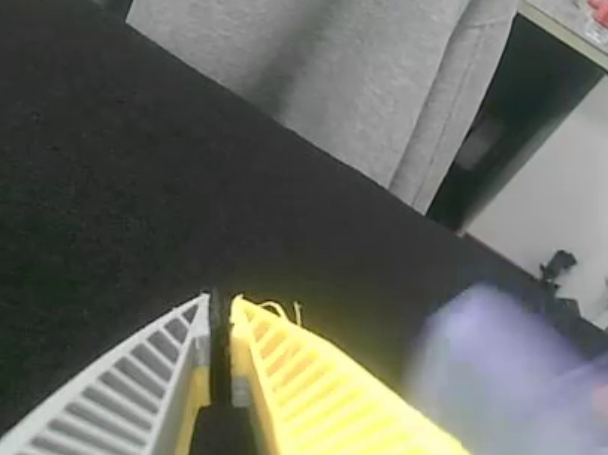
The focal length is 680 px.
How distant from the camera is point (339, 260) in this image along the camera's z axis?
1.301 feet

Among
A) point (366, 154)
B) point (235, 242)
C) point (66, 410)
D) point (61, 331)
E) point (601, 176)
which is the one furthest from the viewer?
point (601, 176)

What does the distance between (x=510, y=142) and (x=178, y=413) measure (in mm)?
1236

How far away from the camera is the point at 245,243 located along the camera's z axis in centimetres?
36.7

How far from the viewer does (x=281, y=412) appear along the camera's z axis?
4.17 inches

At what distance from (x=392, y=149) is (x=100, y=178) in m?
0.271

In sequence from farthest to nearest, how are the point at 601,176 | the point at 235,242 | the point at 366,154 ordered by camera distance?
1. the point at 601,176
2. the point at 366,154
3. the point at 235,242

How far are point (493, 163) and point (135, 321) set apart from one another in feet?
3.588

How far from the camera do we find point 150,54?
0.447 m

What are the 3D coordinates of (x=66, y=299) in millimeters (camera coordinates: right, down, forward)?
(-101, 30, 290)

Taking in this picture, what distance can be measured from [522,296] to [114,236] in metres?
0.278

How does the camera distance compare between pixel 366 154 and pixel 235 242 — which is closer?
pixel 235 242

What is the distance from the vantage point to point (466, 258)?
1.520 feet

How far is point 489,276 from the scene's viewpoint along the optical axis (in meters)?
0.461

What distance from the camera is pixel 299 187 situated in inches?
16.77

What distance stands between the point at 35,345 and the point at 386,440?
20.8cm

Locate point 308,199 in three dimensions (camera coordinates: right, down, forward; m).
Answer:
(0.003, -0.018, 0.422)

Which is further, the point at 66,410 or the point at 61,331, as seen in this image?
the point at 61,331

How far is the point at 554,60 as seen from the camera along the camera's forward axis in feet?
3.870

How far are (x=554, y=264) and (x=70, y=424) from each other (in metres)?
1.243

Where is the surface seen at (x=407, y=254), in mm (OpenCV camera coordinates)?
(65, 17, 433)

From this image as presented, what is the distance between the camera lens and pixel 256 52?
1.810ft

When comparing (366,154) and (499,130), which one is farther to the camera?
(499,130)
